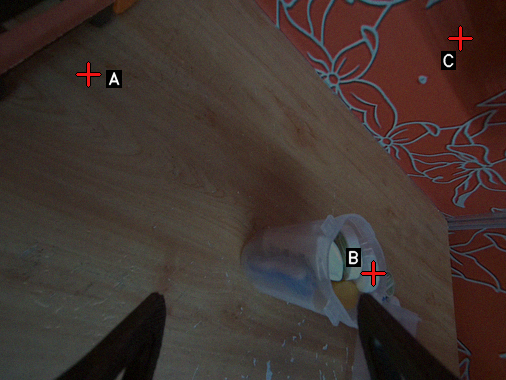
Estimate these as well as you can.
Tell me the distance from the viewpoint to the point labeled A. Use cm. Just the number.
21.6
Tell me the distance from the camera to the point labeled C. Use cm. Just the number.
33.5
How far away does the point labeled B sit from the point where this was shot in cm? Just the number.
18.9
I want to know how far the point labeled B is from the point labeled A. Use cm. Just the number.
32.5
